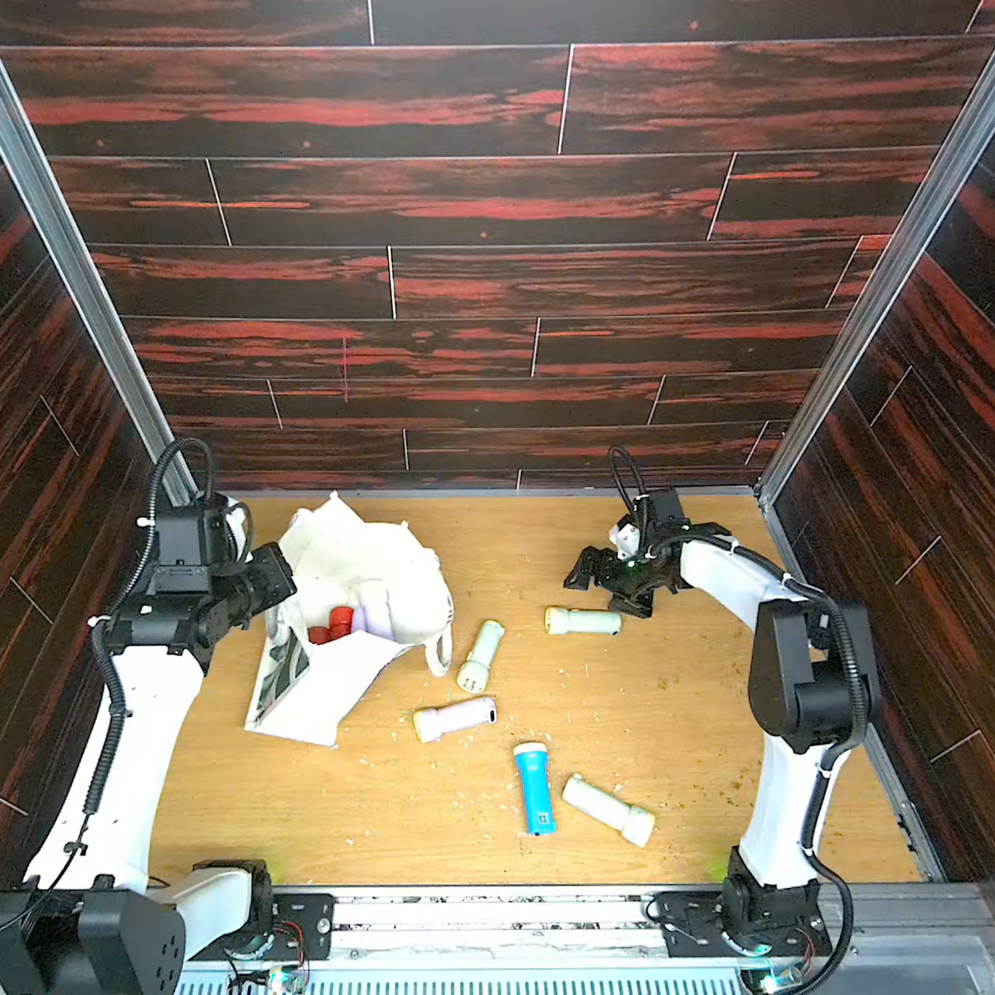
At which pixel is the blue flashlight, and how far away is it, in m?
(533, 768), 0.846 m
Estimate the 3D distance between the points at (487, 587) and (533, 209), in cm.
58.5
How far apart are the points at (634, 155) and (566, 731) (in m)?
0.788
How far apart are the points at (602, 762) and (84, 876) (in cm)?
68.2
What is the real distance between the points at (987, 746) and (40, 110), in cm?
141.1
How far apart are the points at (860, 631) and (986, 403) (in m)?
0.424
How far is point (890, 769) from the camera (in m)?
0.920
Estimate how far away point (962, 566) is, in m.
0.781
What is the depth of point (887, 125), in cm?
75.6
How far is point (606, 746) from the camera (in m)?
0.905
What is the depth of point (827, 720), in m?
0.543
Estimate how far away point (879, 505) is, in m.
0.931
